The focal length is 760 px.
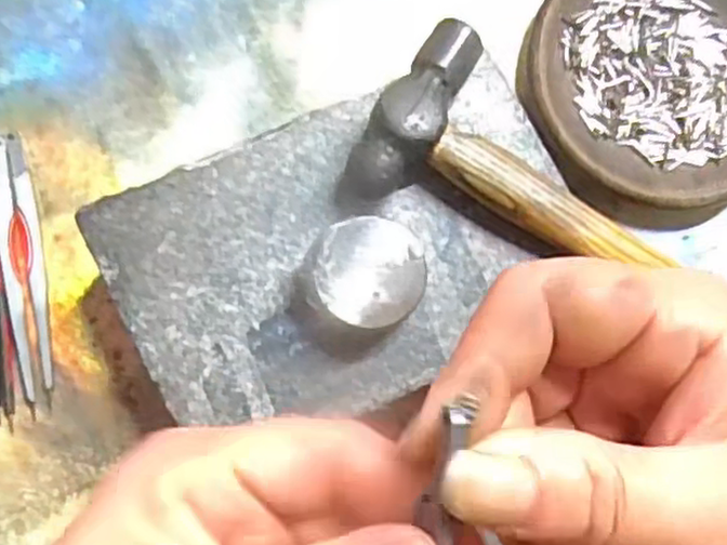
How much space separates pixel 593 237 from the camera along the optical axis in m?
0.242

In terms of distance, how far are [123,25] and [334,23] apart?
88 millimetres

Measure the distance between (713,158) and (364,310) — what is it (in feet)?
0.604

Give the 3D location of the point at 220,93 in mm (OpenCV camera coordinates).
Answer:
(-60, -74, 318)

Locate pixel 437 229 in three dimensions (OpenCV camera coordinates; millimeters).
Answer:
(25, -14, 253)

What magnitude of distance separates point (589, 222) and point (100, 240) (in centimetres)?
15.6

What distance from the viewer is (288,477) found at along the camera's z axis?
0.160 metres

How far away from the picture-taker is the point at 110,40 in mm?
317

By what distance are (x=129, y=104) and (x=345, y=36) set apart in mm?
95

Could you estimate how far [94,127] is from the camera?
0.310 metres

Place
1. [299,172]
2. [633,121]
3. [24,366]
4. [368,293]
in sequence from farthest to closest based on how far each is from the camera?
[633,121] → [24,366] → [299,172] → [368,293]

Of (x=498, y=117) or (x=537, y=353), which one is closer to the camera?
(x=537, y=353)

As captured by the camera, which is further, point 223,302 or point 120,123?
point 120,123

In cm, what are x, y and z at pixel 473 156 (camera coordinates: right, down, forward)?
(3.5, -3.7, 24.1)

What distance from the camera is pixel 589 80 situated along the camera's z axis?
322mm

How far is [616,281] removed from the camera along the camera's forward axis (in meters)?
0.155

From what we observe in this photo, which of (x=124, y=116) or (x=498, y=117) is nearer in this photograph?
(x=498, y=117)

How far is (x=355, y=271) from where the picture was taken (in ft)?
0.747

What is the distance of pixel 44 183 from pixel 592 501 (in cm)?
25.0

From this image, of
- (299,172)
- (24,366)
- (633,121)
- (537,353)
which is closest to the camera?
(537,353)

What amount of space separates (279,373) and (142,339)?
4.4cm

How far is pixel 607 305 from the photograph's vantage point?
6.07 inches

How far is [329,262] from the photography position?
227 mm
